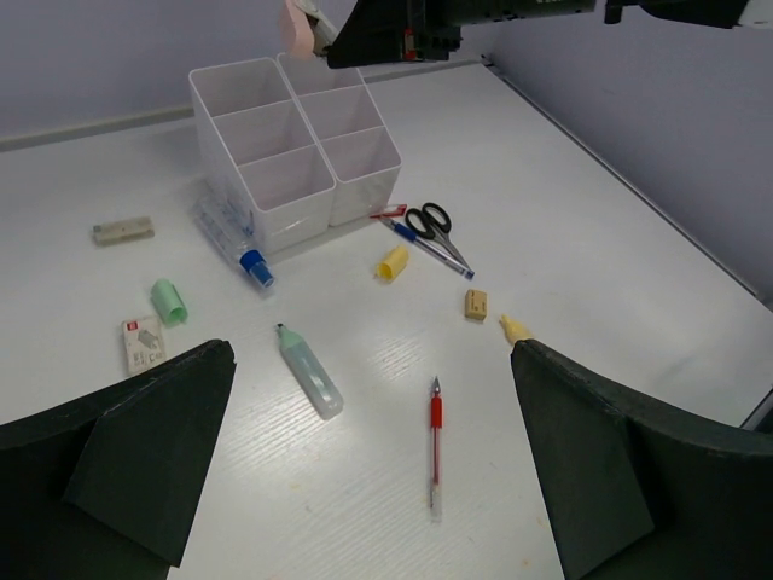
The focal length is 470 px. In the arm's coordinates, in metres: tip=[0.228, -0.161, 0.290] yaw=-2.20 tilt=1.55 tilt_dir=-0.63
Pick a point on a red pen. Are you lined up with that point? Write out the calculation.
Red pen: at (436, 404)
Going straight down, the gripper lands at: (307, 534)
Error right in the image ≈ 0.109 m
Error up in the image ≈ 0.118 m
Image right, in the arm's axes = (cos(yaw), sin(yaw)) = (cos(-2.20), sin(-2.20)) = (-0.589, -0.808)
Image up, in the arm's axes = (-sin(yaw), cos(yaw)) = (0.808, -0.589)
Move = error right × image right + error up × image up = 0.109 × (-0.589, -0.808) + 0.118 × (0.808, -0.589) = (0.031, -0.158) m
Goal = tip + move = (0.228, -0.161) + (0.031, -0.158) = (0.259, -0.319) m
Length of the move = √(0.031² + (-0.158)²) = 0.161 m
Lined up (within 0.02 m)? 0.161 ≥ 0.02, so no
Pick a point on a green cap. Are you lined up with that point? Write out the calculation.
Green cap: at (164, 296)
Going straight down, the gripper lands at: (307, 534)
Error right in the image ≈ -0.156 m
Error up in the image ≈ 0.193 m
Image right, in the arm's axes = (cos(yaw), sin(yaw)) = (cos(-2.20), sin(-2.20)) = (-0.589, -0.808)
Image up, in the arm's axes = (-sin(yaw), cos(yaw)) = (0.808, -0.589)
Move = error right × image right + error up × image up = -0.156 × (-0.589, -0.808) + 0.193 × (0.808, -0.589) = (0.248, 0.012) m
Goal = tip + move = (0.228, -0.161) + (0.248, 0.012) = (0.476, -0.149) m
Length of the move = √(0.248² + 0.012²) = 0.248 m
Lined up (within 0.02 m)? 0.248 ≥ 0.02, so no
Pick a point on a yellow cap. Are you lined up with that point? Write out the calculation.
Yellow cap: at (390, 266)
Going straight down, the gripper lands at: (307, 534)
Error right in the image ≈ 0.061 m
Error up in the image ≈ 0.271 m
Image right, in the arm's axes = (cos(yaw), sin(yaw)) = (cos(-2.20), sin(-2.20)) = (-0.589, -0.808)
Image up, in the arm's axes = (-sin(yaw), cos(yaw)) = (0.808, -0.589)
Move = error right × image right + error up × image up = 0.061 × (-0.589, -0.808) + 0.271 × (0.808, -0.589) = (0.183, -0.209) m
Goal = tip + move = (0.228, -0.161) + (0.183, -0.209) = (0.411, -0.370) m
Length of the move = √(0.183² + (-0.209)²) = 0.278 m
Lined up (within 0.02 m)? 0.278 ≥ 0.02, so no
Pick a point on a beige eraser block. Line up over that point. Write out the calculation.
Beige eraser block: at (476, 299)
Going straight down, the gripper lands at: (307, 534)
Error right in the image ≈ 0.163 m
Error up in the image ≈ 0.248 m
Image right, in the arm's axes = (cos(yaw), sin(yaw)) = (cos(-2.20), sin(-2.20)) = (-0.589, -0.808)
Image up, in the arm's axes = (-sin(yaw), cos(yaw)) = (0.808, -0.589)
Move = error right × image right + error up × image up = 0.163 × (-0.589, -0.808) + 0.248 × (0.808, -0.589) = (0.104, -0.278) m
Goal = tip + move = (0.228, -0.161) + (0.104, -0.278) = (0.332, -0.439) m
Length of the move = √(0.104² + (-0.278)²) = 0.297 m
Lined up before the move (within 0.02 m)? 0.297 ≥ 0.02, so no
